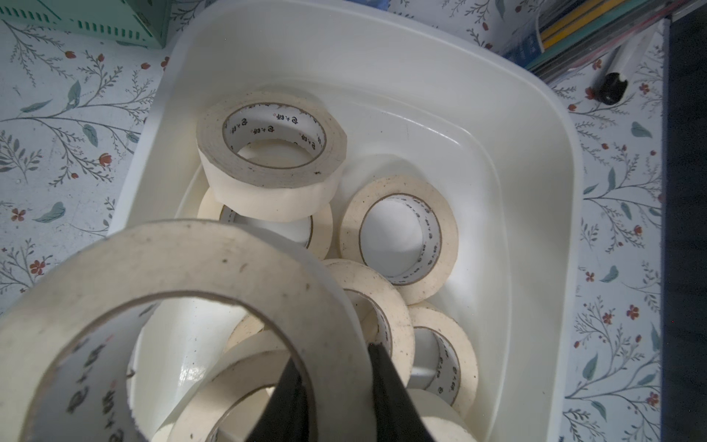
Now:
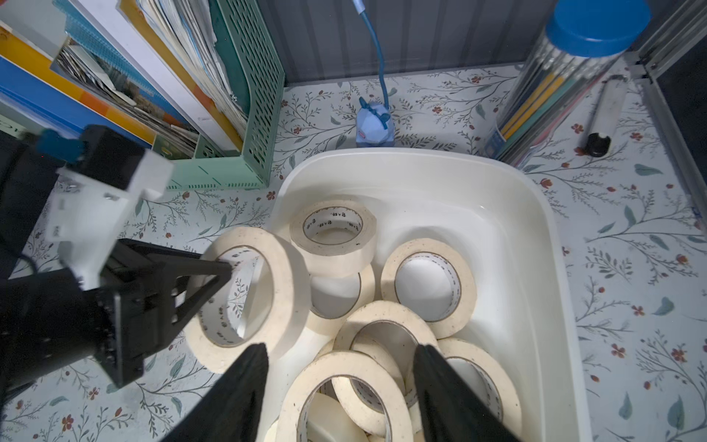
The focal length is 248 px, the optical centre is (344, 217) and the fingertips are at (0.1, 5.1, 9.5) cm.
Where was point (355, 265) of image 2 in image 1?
[309, 205]
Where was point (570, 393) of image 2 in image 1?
[549, 380]
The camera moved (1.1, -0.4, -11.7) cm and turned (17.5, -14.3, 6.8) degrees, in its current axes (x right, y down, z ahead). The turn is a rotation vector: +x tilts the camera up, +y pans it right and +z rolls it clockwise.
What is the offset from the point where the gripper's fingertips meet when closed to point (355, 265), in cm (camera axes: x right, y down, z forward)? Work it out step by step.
Same point in image 1: (309, 205)
Lens distortion: small
Corrected for the turn = (309, 205) rotated by (-17.5, 14.3, -6.8) degrees = (375, 283)
Shift in x = 375 − 355 = 20 px
Pixels from centre = 375 − 344 = 31 px
Depth = (focal length × move right − pixels from centre × move ahead) / shift = (248 × 1.1 − 31 × (-11.7)) / 20 = (272.8 − (-362.7)) / 20 = 635.5 / 20 = 31.8 cm
Right of the camera ≈ 1.4 cm
Down from the camera ≈ 5.6 cm
From the fingertips = (right, down, depth) − fingertips = (1.4, 5.6, 31.8) − (0.1, 5.1, 9.5) = (1.3, 0.5, 22.3) cm
Would closing now pinch that exact spot? no
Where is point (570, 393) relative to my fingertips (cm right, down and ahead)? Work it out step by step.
Same point in image 1: (549, 380)
Lens distortion: small
Corrected for the turn = (549, 380) rotated by (-17.5, 14.3, -6.8) degrees = (859, 579)
Shift in x = 859 − 570 = 289 px
Pixels from centre = 859 − 344 = 515 px
Depth = (focal length × move right − pixels from centre × move ahead) / shift = (248 × 1.1 − 515 × (-11.7)) / 289 = (272.8 − (-6025.5)) / 289 = 6298.3 / 289 = 21.8 cm
Right of the camera ≈ 20.0 cm
Down from the camera ≈ 14.5 cm
From the fingertips = (right, down, depth) − fingertips = (20.0, 14.5, 21.8) − (0.1, 5.1, 9.5) = (19.9, 9.4, 12.3) cm
Would closing now pinch that exact spot? no
